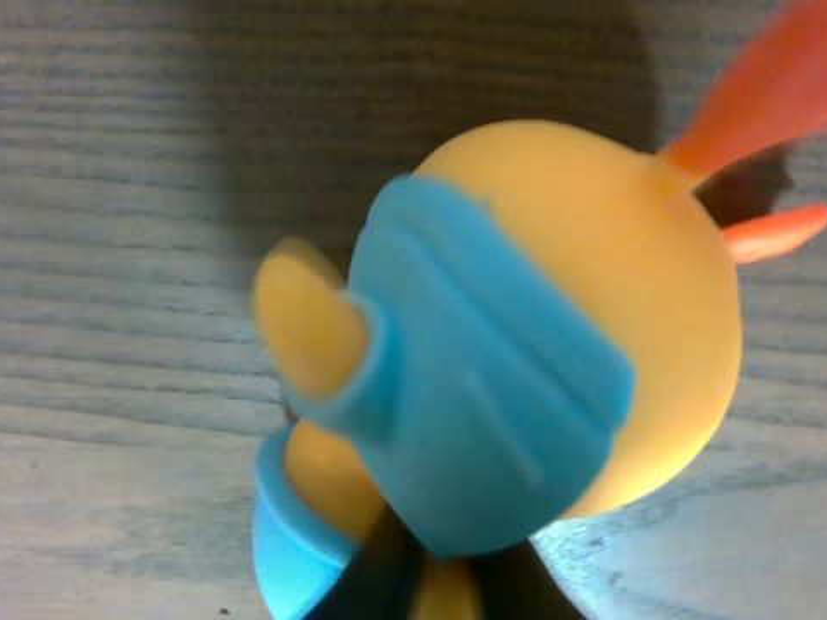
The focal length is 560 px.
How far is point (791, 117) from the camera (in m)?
0.093
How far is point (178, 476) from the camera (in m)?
0.128
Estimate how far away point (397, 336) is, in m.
0.073
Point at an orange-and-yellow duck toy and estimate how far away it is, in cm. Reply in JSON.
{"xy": [512, 367], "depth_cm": 6.6}
